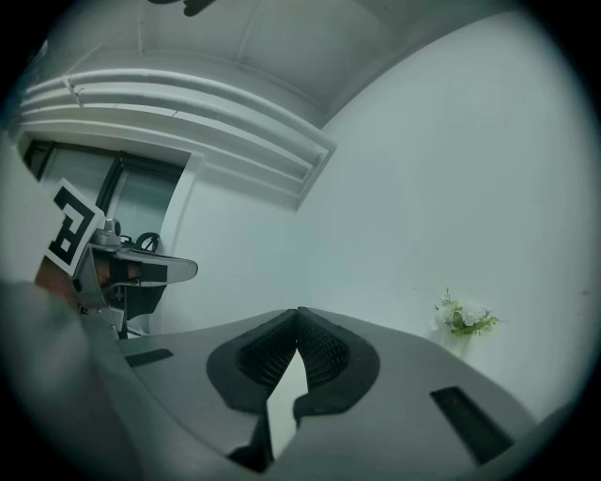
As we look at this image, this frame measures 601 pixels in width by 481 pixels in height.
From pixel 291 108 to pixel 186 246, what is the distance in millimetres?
1880

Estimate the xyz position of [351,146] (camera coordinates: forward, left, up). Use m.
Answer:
(0.857, -0.363, 0.630)

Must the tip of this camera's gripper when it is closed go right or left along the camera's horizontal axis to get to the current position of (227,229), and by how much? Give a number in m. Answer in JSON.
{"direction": "left", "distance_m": 0.577}

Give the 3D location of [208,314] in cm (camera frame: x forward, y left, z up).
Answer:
(91.3, 70.5, -60.6)

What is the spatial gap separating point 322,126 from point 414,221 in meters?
1.860

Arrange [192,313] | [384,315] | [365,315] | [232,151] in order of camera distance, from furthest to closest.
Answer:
[232,151], [192,313], [365,315], [384,315]

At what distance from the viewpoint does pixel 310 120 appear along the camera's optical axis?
1.519 m

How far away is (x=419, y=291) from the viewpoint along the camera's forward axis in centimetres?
36.5

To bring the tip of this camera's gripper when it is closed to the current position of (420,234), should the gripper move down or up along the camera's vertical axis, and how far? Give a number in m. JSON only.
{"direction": "up", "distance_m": 0.061}

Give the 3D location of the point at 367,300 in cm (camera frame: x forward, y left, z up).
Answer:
(52.7, -28.3, -26.4)

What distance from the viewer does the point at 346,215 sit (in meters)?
0.767

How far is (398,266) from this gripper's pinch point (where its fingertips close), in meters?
0.512

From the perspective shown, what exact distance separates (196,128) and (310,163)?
1.101 meters

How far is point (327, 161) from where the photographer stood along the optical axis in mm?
1110

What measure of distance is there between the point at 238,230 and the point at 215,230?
182mm

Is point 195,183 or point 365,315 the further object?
point 195,183

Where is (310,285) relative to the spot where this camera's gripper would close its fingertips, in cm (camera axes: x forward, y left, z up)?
(78.9, -7.7, -26.5)

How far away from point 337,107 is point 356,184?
59.74 inches

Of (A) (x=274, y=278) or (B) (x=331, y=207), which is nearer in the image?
(B) (x=331, y=207)

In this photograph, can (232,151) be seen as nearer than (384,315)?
No

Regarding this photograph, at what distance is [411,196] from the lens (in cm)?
45.7

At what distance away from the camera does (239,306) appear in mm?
1048

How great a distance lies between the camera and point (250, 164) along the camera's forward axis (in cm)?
124.1

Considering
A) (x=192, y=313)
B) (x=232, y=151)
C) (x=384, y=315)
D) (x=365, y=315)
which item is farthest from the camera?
(x=232, y=151)

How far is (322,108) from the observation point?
1617 millimetres

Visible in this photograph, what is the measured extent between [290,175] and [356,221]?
1.039 m

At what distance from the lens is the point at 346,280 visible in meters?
0.657
